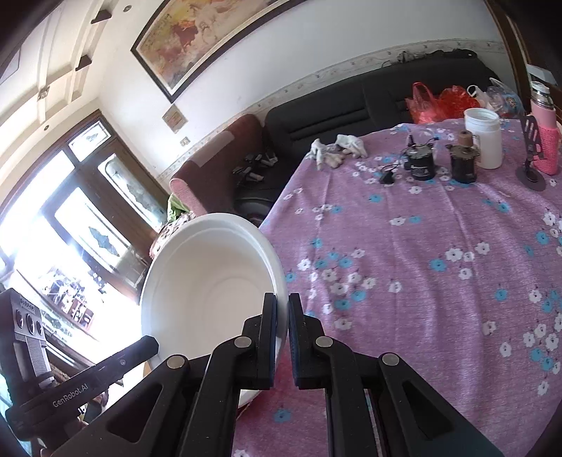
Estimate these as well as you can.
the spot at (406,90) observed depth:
0.90 meters
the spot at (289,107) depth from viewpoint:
1.42 meters
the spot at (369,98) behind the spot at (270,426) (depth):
0.86 meters
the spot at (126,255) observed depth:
2.52 meters
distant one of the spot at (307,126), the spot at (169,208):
the spot at (169,208)
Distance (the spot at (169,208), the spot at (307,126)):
2.06 meters
